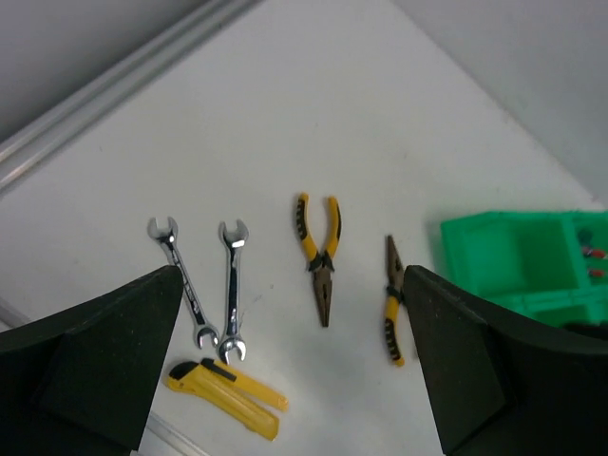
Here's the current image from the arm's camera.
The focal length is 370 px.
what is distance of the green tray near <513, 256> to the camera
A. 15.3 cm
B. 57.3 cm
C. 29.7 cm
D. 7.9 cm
B
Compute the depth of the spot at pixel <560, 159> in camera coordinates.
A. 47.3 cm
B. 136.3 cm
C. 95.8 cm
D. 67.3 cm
D
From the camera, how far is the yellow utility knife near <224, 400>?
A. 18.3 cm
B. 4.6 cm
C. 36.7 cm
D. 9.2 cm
C
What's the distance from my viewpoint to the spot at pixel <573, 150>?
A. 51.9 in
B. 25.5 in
B
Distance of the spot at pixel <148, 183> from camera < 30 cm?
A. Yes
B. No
B
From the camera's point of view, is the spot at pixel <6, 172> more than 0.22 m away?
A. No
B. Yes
B
